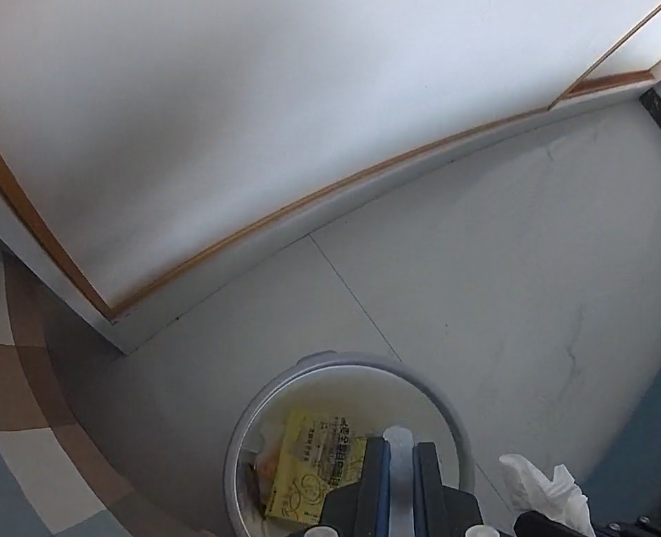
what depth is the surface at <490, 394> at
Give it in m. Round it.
Depth: 0.56 m.
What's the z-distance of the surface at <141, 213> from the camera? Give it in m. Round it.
That's 0.30 m.
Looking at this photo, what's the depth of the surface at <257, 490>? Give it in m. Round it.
It's 0.42 m away.
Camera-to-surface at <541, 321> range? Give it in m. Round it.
Around 0.63 m.
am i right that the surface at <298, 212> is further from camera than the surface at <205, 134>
yes
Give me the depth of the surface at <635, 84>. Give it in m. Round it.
That's 0.89 m.
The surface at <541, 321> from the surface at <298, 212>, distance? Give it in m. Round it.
It's about 0.43 m.
